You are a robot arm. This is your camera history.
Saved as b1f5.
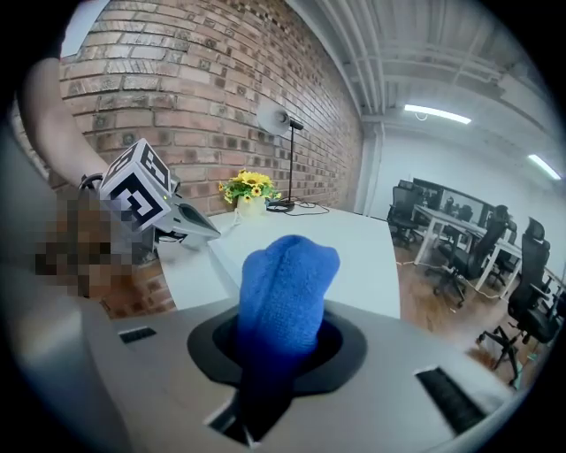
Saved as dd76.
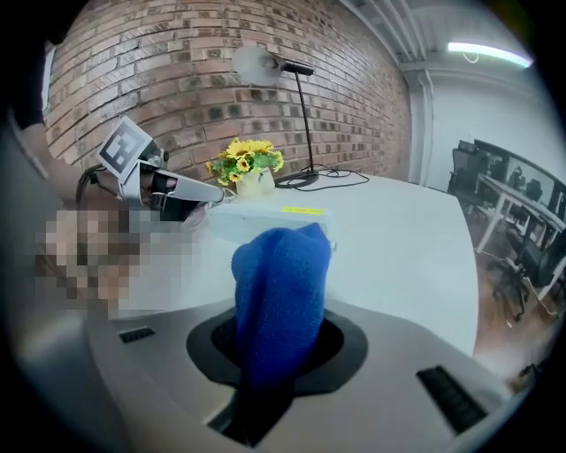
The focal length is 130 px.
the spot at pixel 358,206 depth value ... 25.7 cm.
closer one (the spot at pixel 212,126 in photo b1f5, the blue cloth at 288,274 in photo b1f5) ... The blue cloth at 288,274 in photo b1f5.
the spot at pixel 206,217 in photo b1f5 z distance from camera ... 24.2 cm.
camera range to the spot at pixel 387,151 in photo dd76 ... 114.7 cm.
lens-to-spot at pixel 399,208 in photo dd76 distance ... 22.6 cm.
